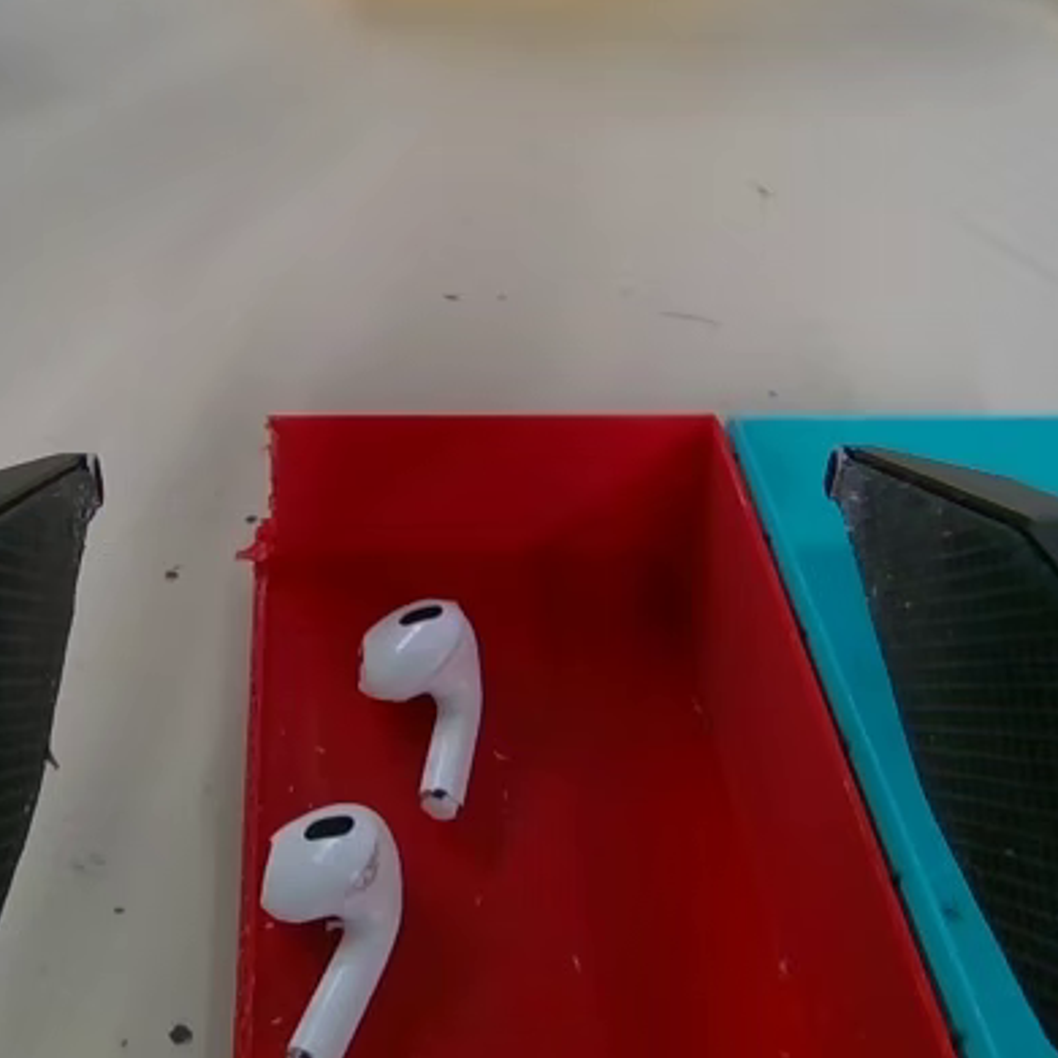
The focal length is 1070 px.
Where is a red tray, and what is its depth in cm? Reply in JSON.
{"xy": [657, 899], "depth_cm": 15.8}
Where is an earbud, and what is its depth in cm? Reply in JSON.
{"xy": [421, 649], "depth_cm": 16.8}
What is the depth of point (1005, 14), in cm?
40.7
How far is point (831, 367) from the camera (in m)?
0.252
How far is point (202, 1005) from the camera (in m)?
0.148
